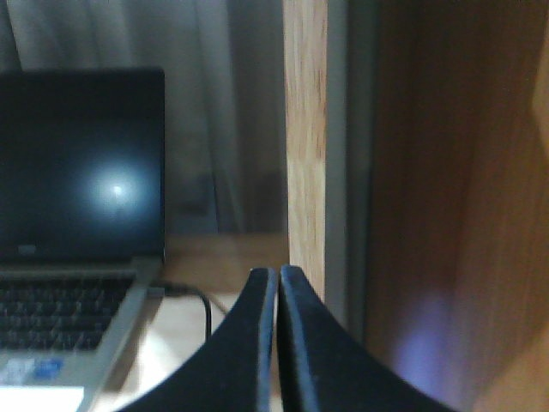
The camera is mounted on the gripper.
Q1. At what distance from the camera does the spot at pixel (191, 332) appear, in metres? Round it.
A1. 0.37 m

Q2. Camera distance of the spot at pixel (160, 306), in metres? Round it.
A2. 0.40 m

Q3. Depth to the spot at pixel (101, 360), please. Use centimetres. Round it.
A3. 33 cm

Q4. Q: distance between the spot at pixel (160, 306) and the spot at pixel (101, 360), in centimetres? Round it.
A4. 8 cm

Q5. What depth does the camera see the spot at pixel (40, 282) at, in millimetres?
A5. 428 mm

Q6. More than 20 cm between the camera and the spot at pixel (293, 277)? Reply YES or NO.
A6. NO

